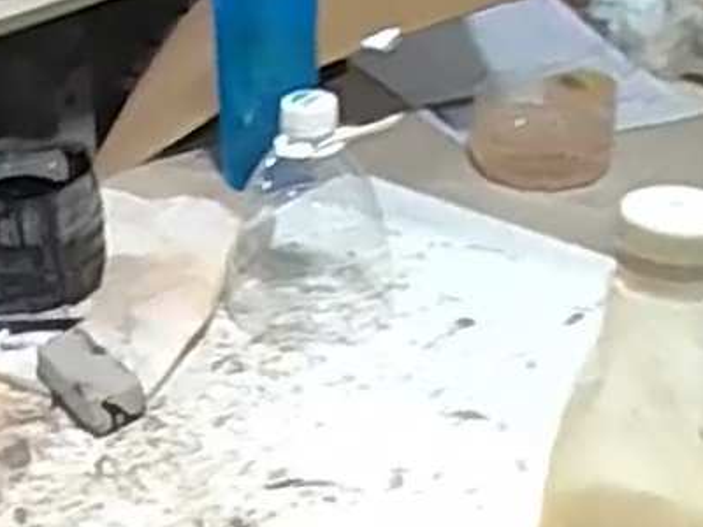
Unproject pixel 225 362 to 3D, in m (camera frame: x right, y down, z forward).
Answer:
(-0.079, 0.062, 0.817)

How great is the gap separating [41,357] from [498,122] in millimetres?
467

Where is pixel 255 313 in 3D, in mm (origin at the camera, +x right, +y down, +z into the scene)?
(-64, 33, 866)

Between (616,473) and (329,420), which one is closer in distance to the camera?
(616,473)

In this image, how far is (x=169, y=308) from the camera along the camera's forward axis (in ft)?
2.71

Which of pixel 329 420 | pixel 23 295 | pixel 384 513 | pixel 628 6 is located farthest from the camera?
pixel 628 6

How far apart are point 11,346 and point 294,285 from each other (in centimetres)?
19.7

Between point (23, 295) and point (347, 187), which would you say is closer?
point (23, 295)

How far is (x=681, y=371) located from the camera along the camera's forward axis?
0.53 meters

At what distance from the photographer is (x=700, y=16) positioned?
49.44 inches

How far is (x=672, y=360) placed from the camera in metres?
0.53

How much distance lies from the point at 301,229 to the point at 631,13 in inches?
18.99

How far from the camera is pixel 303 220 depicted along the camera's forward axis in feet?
3.12

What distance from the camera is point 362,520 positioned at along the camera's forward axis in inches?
27.05

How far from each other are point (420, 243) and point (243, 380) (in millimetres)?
203

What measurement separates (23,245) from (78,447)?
0.554ft

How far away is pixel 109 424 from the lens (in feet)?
2.44

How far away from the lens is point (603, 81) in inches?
46.09

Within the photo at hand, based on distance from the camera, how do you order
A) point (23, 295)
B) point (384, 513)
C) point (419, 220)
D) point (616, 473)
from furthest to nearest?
point (419, 220), point (23, 295), point (384, 513), point (616, 473)

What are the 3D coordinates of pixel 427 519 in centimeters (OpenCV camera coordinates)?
(3.8, 13.2, 69.2)

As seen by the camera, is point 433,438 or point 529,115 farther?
point 529,115

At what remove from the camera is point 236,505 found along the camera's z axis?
2.281 ft

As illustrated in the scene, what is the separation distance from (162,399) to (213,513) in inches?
4.24
